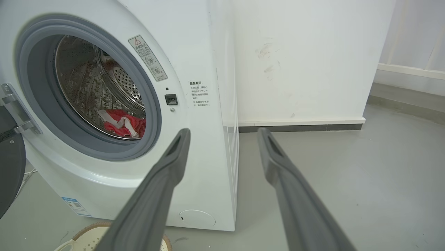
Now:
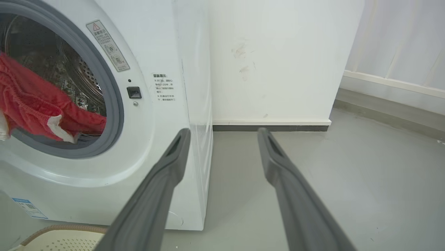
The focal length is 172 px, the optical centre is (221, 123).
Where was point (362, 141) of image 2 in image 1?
[401, 139]
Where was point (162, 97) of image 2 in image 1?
[197, 103]
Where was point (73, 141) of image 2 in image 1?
[115, 145]
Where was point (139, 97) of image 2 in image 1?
[176, 103]
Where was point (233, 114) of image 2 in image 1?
[258, 114]
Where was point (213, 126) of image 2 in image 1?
[239, 127]
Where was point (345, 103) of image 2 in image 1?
[380, 98]
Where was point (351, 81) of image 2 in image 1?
[387, 75]
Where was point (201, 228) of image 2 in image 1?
[232, 229]
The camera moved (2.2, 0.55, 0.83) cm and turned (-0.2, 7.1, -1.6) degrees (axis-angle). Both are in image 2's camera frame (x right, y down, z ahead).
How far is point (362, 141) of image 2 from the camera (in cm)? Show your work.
Match in image 1: (401, 139)
Lens distortion: too large to triangulate
Depth ≈ 93.1 cm
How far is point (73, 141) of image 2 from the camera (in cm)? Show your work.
Match in image 1: (115, 145)
Lens distortion: small
Corrected for the turn = (115, 145) rotated by (0.2, -7.1, 1.6) degrees = (82, 143)
Shift in x = 82 − 73 = 9 px, too small to triangulate
Depth ≈ 42.1 cm
